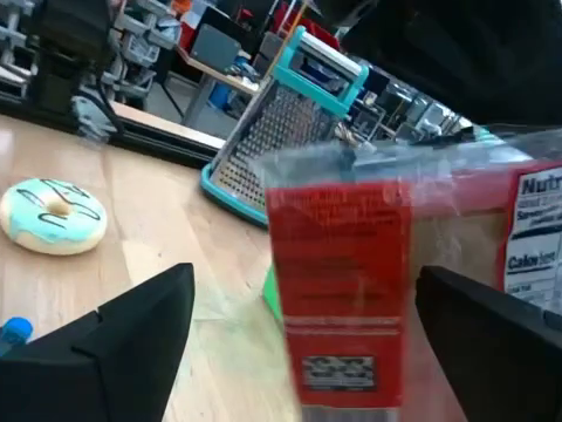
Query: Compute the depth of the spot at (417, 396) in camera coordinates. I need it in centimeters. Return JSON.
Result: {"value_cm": 12.0}
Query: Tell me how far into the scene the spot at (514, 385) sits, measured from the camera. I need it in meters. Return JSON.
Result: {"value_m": 0.071}
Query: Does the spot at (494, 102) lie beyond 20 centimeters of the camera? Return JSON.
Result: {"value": false}
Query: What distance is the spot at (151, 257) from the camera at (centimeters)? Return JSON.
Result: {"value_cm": 36.6}
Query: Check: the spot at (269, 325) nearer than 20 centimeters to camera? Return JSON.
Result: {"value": false}
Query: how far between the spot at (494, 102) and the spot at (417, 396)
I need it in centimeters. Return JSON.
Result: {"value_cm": 9.2}
